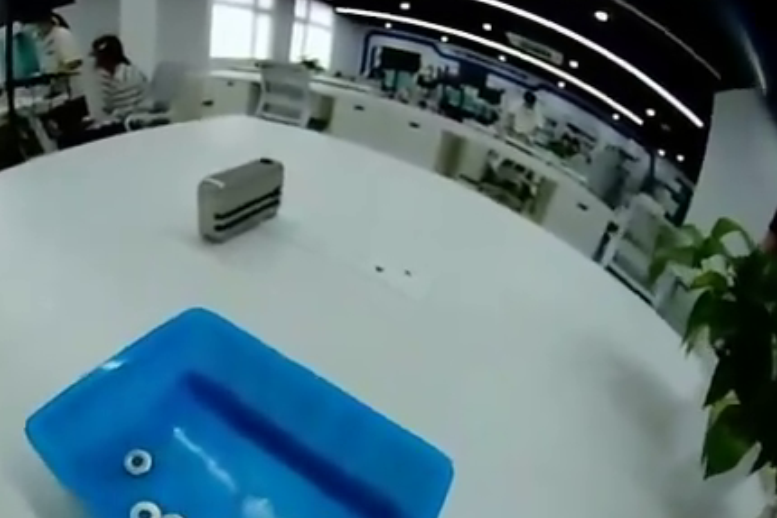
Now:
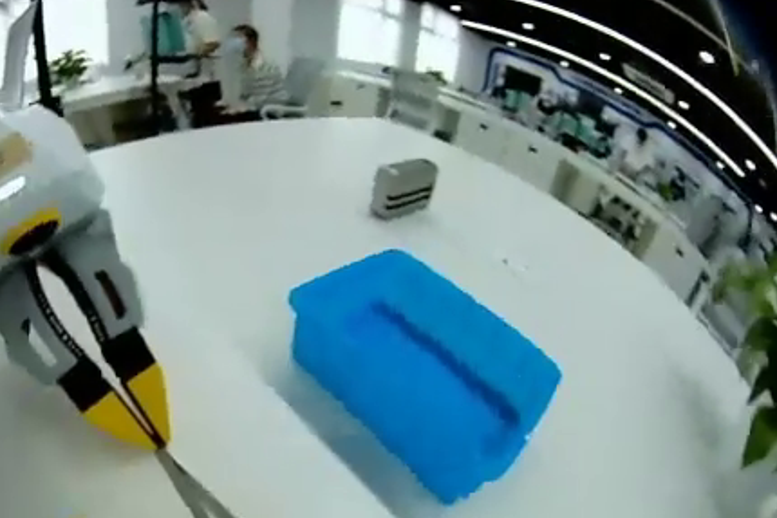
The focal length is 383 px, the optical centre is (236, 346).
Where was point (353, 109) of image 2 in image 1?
[224, 107]
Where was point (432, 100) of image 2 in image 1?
[305, 89]
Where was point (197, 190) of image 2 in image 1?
[4, 243]
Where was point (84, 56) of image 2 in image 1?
out of view
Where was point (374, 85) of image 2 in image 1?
[245, 81]
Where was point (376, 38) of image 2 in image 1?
[249, 34]
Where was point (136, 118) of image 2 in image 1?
[2, 145]
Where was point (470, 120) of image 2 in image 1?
[345, 103]
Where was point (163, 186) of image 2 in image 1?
out of view
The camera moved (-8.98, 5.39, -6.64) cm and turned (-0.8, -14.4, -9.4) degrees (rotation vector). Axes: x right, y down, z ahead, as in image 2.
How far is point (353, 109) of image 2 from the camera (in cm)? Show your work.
Match in image 1: (224, 107)
Lens distortion: too large to triangulate
Estimated depth ≈ 269.5 cm
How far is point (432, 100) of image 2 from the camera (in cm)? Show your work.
Match in image 1: (305, 89)
Lens distortion: too large to triangulate
Estimated depth ≈ 203.5 cm
